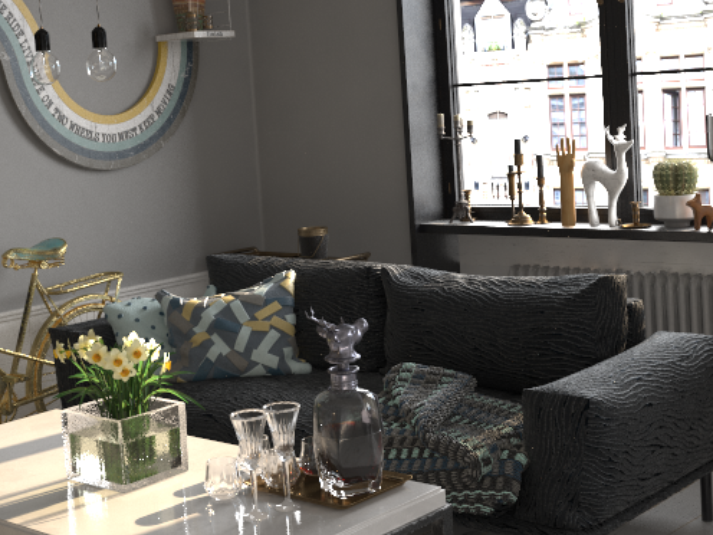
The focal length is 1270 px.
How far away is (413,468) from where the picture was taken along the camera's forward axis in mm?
3620

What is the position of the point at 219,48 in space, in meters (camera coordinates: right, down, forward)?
(-0.66, -1.05, 6.03)

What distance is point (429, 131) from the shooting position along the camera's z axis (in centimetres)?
570

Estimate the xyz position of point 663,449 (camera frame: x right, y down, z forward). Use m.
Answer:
(0.85, 0.50, 3.65)

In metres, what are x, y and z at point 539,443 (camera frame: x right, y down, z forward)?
(0.48, 0.46, 3.45)

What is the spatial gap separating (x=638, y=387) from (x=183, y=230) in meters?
2.85

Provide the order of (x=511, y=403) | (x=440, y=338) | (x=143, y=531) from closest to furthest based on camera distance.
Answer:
(x=143, y=531), (x=511, y=403), (x=440, y=338)

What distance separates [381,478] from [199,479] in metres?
0.44

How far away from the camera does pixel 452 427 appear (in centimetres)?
371

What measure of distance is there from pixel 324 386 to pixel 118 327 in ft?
2.88

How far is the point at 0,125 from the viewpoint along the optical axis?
5.10 m

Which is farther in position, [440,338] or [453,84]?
[453,84]

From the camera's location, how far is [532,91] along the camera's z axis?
4098 cm

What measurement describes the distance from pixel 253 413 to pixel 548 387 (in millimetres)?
1002

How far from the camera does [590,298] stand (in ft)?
13.0

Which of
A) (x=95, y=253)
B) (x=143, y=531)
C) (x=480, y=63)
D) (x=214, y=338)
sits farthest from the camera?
(x=480, y=63)

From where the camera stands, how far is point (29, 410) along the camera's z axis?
208 inches

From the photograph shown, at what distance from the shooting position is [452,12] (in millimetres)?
5682

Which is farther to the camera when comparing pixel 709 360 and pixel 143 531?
pixel 709 360

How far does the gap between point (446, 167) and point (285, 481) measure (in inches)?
125

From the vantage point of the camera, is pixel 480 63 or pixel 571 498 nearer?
pixel 571 498

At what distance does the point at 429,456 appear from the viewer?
3.62 metres

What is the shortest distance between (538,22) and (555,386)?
38.2 m
